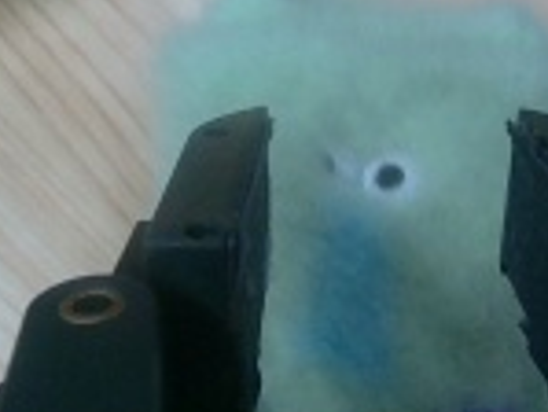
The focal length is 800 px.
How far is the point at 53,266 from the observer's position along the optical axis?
14.9 cm

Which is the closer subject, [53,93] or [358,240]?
[358,240]

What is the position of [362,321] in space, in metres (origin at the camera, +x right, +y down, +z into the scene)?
(0.013, 0.016, 0.116)

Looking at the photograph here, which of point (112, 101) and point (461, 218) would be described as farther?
point (112, 101)

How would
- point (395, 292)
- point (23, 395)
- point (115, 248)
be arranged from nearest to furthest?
point (23, 395), point (395, 292), point (115, 248)

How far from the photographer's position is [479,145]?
0.12 meters

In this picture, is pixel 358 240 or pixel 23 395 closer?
pixel 23 395

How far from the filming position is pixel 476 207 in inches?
4.69

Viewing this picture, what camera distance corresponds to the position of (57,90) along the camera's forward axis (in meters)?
0.16

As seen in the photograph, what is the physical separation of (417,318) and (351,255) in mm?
15

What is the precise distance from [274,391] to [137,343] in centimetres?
5.6

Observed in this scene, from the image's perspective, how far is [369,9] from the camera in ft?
0.52

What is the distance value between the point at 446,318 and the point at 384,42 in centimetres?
5.1

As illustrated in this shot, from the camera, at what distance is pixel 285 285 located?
130 mm

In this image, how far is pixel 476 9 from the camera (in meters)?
0.16

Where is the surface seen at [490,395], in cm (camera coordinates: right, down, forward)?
(3.0, 2.6, 10.9)

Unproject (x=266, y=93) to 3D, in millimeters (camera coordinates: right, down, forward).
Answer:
(-1, -20, 141)

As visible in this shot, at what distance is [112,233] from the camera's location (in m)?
0.15

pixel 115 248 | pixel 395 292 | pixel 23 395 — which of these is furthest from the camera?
pixel 115 248

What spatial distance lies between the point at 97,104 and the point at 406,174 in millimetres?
68

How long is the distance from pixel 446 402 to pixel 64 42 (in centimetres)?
10.6

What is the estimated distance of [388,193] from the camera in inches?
4.85
